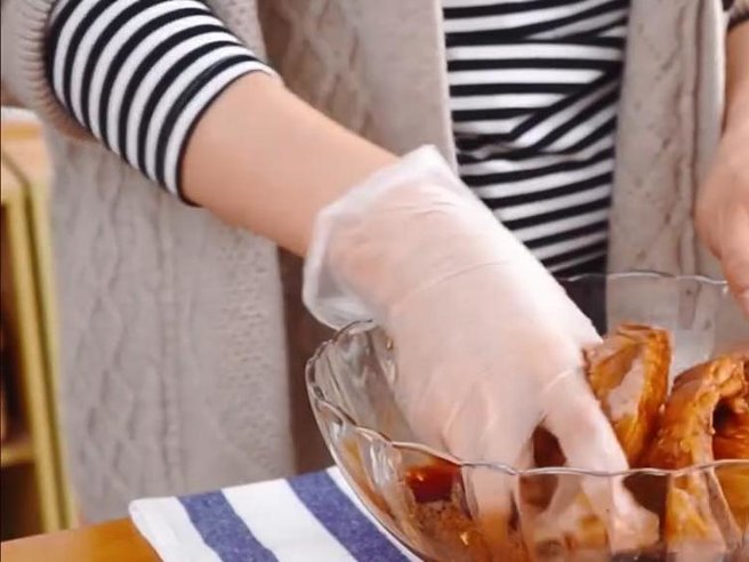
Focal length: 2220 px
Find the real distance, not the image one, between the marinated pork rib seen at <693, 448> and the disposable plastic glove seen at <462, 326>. 10.6 centimetres.
